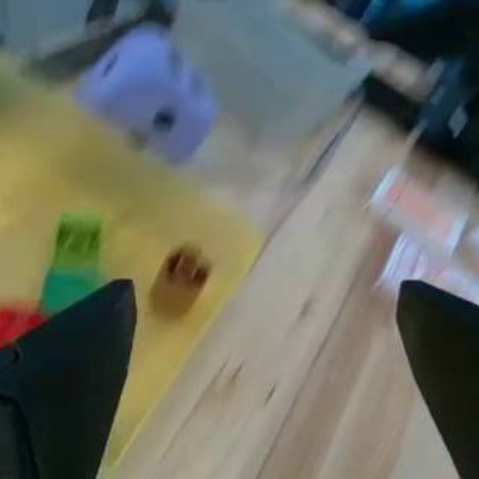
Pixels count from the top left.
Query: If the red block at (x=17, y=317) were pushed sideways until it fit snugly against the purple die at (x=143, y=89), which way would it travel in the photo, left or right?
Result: right
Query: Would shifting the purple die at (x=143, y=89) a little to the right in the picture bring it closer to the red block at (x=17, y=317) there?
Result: no
